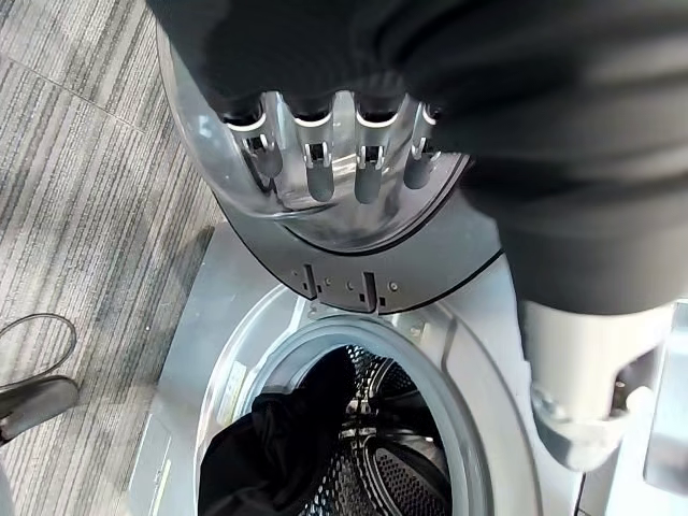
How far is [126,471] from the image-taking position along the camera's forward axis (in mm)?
579

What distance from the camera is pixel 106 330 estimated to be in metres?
0.552

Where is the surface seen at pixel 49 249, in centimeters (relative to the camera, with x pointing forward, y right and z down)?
(48.4, -43.4, -4.1)

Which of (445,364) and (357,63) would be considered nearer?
(357,63)

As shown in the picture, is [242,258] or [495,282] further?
[242,258]

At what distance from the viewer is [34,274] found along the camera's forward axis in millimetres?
477

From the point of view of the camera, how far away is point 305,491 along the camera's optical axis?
0.387 metres

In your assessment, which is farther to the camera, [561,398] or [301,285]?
[301,285]

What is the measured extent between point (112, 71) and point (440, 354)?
0.604 metres

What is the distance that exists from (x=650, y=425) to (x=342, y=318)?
0.291 metres

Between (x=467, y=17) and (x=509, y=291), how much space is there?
11.55 inches

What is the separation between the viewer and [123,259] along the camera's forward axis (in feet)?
1.806

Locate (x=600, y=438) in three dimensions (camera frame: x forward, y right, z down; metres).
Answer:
(0.079, 0.058, 0.037)

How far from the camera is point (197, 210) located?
0.619m

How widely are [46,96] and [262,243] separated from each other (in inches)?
13.93

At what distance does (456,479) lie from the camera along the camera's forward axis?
293 mm

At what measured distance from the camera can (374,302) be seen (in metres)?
0.345

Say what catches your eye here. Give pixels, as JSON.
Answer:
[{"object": "dark garment", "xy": [278, 441]}]
